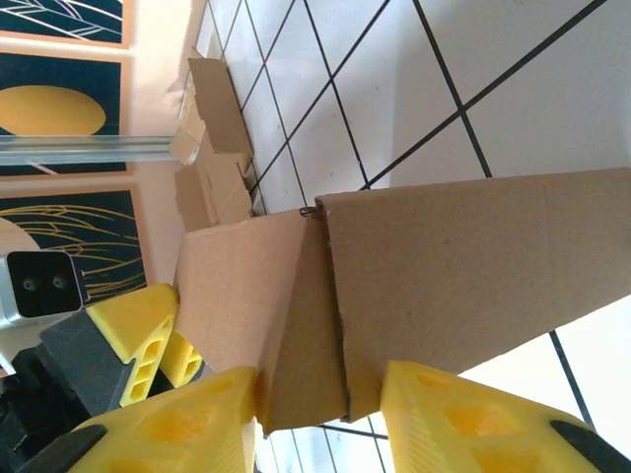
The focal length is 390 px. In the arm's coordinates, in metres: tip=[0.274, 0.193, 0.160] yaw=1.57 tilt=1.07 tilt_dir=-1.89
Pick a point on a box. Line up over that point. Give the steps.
Box: at (446, 275)
Spot straight below the gripper: (323, 384)
Gap right in the picture ≈ 0.006 m
Gap up in the picture ≈ 0.023 m
Picture right, in the arm's axes = (cos(yaw), sin(yaw)) = (cos(1.57), sin(1.57)) = (0.001, 1.000)
Picture up, in the arm's axes = (-sin(yaw), cos(yaw)) = (-1.000, 0.001)
Move = gap right × picture right + gap up × picture up = 0.006 × (0.001, 1.000) + 0.023 × (-1.000, 0.001) = (-0.023, 0.006) m
Goal = tip + move = (0.274, 0.193) + (-0.023, 0.006) = (0.251, 0.199) m
Distance to move = √((-0.023)² + 0.006²) = 0.024 m
Lined up before moving (within 0.02 m)? 0.024 ≥ 0.02, so no
